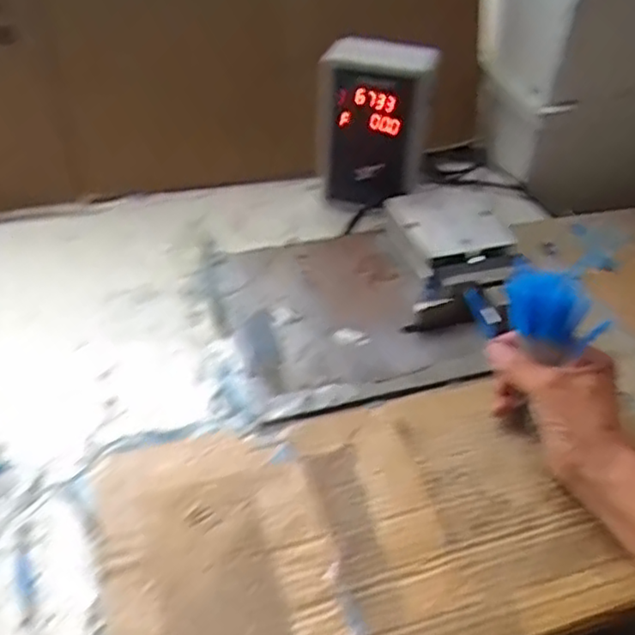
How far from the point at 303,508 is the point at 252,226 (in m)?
0.381

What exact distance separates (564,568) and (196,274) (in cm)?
43.9

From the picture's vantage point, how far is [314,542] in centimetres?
48.7

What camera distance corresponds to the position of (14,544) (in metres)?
0.479

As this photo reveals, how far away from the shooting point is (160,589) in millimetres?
457

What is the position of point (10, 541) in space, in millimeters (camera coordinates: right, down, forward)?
(-218, 159, 481)

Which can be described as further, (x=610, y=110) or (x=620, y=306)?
(x=610, y=110)

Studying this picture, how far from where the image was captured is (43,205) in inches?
31.13

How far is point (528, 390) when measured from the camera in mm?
524

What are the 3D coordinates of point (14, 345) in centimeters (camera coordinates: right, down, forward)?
(-28.7, 2.6, 64.1)

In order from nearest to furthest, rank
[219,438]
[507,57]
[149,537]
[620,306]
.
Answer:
[149,537] → [219,438] → [620,306] → [507,57]

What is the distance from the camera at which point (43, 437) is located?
549 millimetres

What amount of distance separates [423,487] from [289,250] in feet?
1.050

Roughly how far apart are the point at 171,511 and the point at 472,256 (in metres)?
0.379

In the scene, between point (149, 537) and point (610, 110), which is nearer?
point (149, 537)

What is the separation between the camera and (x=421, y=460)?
54.0cm

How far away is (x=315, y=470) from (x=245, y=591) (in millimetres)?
108

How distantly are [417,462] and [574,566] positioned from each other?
13.3 centimetres

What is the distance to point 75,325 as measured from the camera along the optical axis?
2.163ft

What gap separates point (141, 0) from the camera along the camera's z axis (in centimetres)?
93.1

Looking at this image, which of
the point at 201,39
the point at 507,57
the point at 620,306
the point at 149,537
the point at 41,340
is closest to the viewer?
the point at 149,537

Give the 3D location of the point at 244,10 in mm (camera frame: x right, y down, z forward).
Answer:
(-95, -404, 892)

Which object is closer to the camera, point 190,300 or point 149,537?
point 149,537
